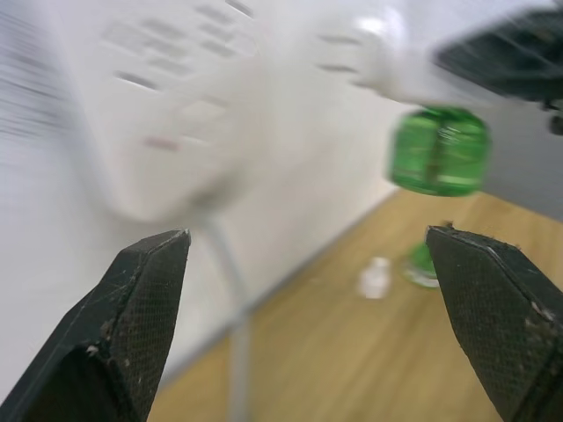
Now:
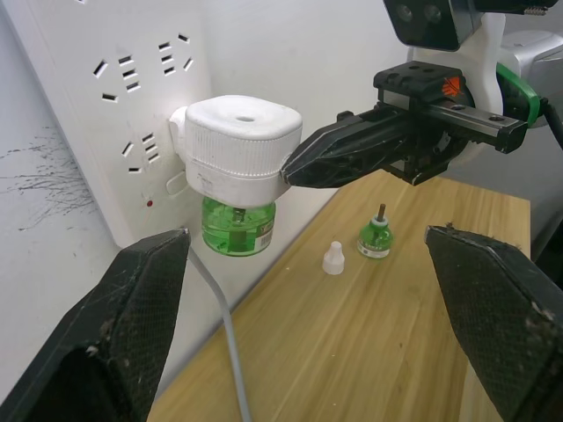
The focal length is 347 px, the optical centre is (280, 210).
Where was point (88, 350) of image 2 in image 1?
on the gripper
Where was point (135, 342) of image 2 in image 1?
on the gripper
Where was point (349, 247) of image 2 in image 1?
[393, 268]
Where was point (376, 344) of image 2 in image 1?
[420, 399]
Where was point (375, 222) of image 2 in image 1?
hidden
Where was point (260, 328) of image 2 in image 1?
[273, 348]
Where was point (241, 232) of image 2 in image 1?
moved
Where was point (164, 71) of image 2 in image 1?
out of view
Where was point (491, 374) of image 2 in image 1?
on the gripper
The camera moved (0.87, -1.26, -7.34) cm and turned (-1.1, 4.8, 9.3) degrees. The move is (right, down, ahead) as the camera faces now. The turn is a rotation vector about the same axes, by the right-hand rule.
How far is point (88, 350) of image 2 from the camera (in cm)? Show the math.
Same point in image 1: it moves with the camera, so can't triangulate
Estimated depth ≈ 5.6 cm
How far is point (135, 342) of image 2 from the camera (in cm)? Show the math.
Same point in image 1: it moves with the camera, so can't triangulate
Estimated depth ≈ 6.6 cm
